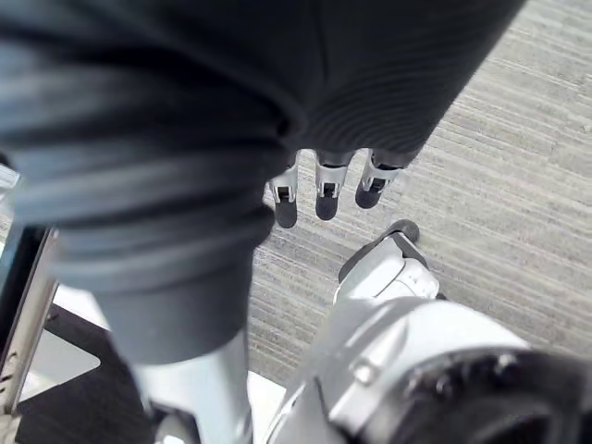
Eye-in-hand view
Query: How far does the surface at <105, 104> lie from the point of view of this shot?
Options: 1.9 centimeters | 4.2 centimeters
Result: 4.2 centimeters
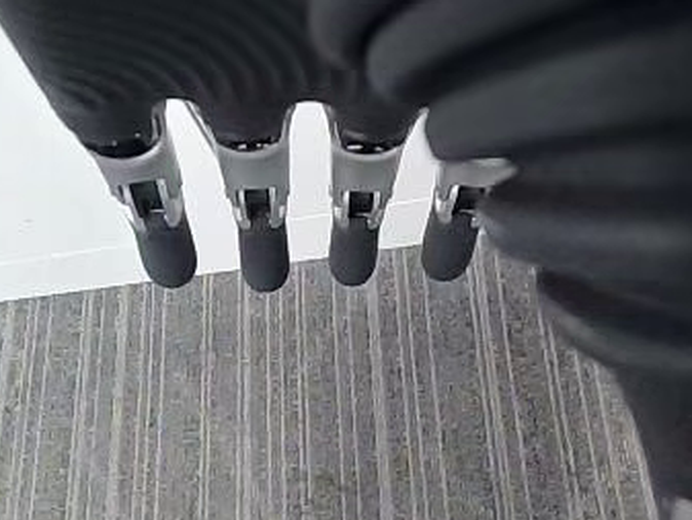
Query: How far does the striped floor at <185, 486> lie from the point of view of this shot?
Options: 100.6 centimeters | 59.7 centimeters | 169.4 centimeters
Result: 59.7 centimeters
